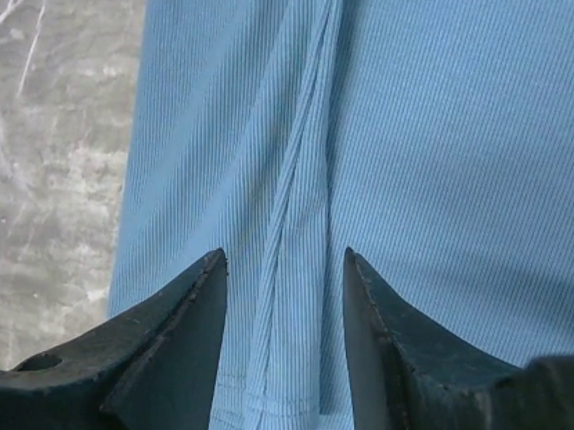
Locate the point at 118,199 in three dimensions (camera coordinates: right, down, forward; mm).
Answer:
(-82, -8, 266)

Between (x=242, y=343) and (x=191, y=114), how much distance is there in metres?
0.106

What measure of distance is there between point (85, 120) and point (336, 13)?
13.8 cm

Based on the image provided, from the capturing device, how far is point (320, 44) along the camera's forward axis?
7.85 inches

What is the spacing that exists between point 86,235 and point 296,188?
0.123m

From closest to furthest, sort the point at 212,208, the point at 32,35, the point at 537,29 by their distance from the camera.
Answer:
the point at 537,29
the point at 212,208
the point at 32,35

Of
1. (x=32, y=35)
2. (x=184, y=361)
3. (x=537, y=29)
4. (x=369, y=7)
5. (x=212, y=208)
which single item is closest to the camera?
(x=184, y=361)

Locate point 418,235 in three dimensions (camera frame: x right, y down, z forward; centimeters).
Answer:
(5.1, 0.8, 21.1)

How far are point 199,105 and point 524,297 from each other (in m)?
0.153

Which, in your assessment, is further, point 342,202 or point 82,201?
point 82,201

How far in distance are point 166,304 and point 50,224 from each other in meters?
0.207

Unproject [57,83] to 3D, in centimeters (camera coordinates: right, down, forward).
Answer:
(-11.3, -6.5, 26.7)

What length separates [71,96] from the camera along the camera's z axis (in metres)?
0.265

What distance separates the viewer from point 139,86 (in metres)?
0.247

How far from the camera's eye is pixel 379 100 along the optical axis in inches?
8.16

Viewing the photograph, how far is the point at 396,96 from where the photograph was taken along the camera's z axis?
0.204 metres

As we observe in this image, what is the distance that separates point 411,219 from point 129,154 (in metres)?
0.133

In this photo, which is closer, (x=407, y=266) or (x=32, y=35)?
(x=407, y=266)

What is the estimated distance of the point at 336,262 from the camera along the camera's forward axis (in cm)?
22.7

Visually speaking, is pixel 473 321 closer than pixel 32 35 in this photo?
Yes

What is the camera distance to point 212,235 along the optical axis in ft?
0.805

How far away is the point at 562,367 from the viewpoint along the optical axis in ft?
0.108

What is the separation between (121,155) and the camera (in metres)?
0.261
